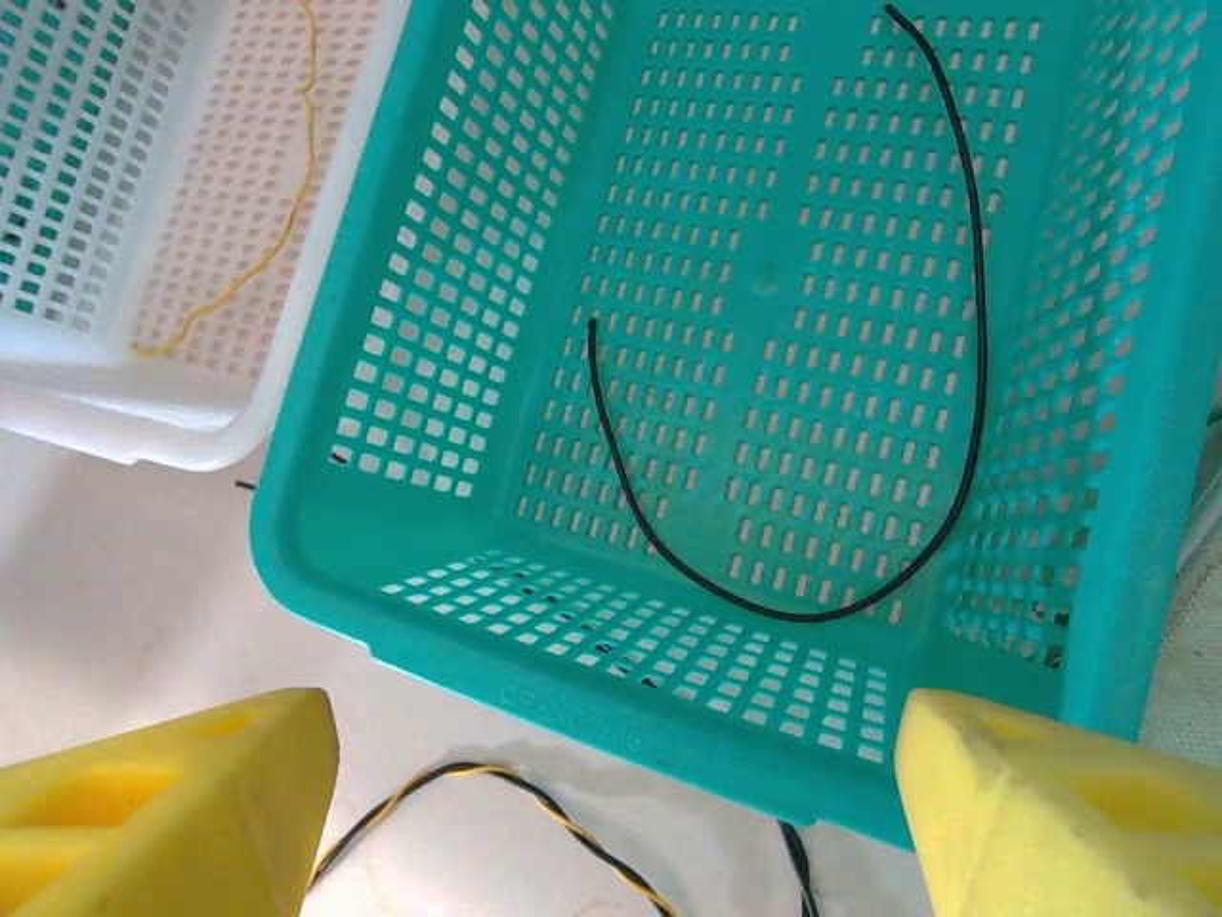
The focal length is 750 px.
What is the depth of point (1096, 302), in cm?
21.9
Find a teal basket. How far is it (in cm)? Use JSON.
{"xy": [722, 180], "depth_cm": 33.3}
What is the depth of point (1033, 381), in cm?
25.1
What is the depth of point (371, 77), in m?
0.273
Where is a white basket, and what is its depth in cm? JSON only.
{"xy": [155, 148], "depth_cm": 43.4}
